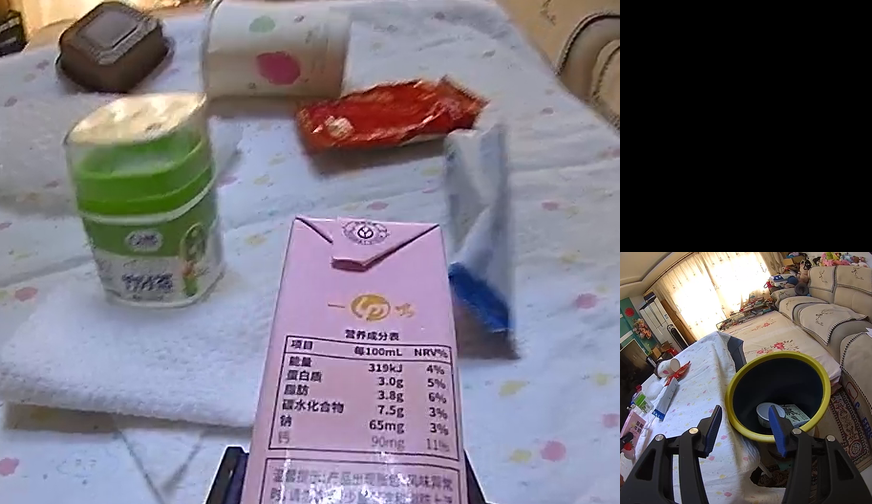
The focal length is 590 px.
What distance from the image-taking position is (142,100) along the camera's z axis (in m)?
0.215

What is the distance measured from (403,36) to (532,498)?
0.359m

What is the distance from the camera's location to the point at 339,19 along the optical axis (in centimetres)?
33.6

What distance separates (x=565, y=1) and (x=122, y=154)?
1.738 meters

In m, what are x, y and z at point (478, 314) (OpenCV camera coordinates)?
(0.062, 0.022, 0.212)

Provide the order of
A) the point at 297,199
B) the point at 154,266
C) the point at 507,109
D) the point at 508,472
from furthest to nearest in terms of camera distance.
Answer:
the point at 507,109, the point at 297,199, the point at 154,266, the point at 508,472

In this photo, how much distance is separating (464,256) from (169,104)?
12.3 centimetres

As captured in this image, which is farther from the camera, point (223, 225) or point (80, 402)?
point (223, 225)

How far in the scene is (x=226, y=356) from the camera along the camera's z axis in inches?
8.07

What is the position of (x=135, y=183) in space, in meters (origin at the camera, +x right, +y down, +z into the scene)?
(-0.060, -0.025, 0.198)

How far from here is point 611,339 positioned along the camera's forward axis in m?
0.216

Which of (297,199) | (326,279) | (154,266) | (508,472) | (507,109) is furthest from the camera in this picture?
(507,109)

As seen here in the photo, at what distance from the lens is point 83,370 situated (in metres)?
0.195

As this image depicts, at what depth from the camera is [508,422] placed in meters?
0.188

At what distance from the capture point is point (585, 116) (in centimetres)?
35.8

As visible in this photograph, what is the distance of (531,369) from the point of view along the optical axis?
0.674ft

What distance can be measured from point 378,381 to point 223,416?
0.294 feet

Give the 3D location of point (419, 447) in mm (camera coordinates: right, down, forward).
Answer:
(19, 34, 99)

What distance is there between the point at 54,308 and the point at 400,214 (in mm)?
160

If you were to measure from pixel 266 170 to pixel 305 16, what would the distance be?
0.107 metres

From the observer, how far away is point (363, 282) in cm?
13.1

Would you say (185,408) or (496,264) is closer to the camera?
(185,408)

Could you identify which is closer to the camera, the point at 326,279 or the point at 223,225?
the point at 326,279
